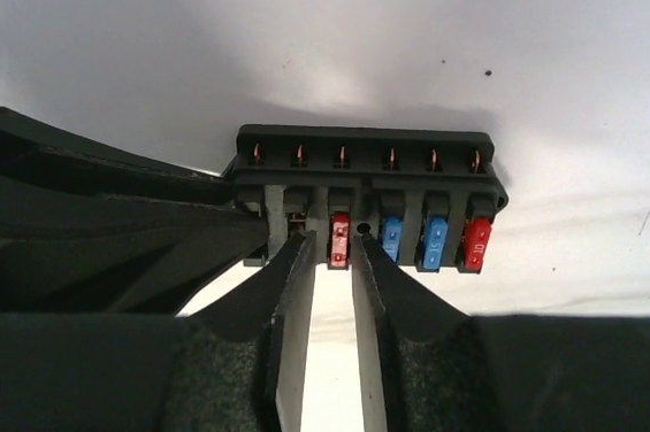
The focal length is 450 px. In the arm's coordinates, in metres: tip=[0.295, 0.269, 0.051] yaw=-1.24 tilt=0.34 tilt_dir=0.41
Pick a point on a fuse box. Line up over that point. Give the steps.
Fuse box: pixel (423, 190)
Going straight down, the gripper lands at: (326, 226)
Error right in the picture ≈ 0.034 m
Error up in the picture ≈ 0.012 m
Picture right, in the arm's axes = (cos(yaw), sin(yaw)) = (cos(-1.24), sin(-1.24)) = (0.325, -0.946)
Picture up, in the arm's axes = (-sin(yaw), cos(yaw)) = (0.946, 0.325)
Move = error right · picture right + error up · picture up = 0.034 · (0.325, -0.946) + 0.012 · (0.946, 0.325) = (0.022, -0.028) m
Goal = tip + move = (0.295, 0.269) + (0.022, -0.028) = (0.317, 0.241) m
Distance to move = √(0.022² + (-0.028)²) = 0.036 m
Lined up already (within 0.02 m)? 0.036 ≥ 0.02, so no
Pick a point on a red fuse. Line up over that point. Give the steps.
Red fuse: pixel (478, 234)
Going straight down, the gripper lands at: (326, 226)
Error right in the picture ≈ 0.052 m
Error up in the picture ≈ -0.002 m
Picture right, in the arm's axes = (cos(yaw), sin(yaw)) = (cos(-1.24), sin(-1.24)) = (0.325, -0.946)
Picture up, in the arm's axes = (-sin(yaw), cos(yaw)) = (0.946, 0.325)
Move = error right · picture right + error up · picture up = 0.052 · (0.325, -0.946) + (-0.002) · (0.946, 0.325) = (0.015, -0.050) m
Goal = tip + move = (0.295, 0.269) + (0.015, -0.050) = (0.310, 0.219) m
Distance to move = √(0.015² + (-0.050)²) = 0.052 m
Lined up already (within 0.02 m)? 0.052 ≥ 0.02, so no
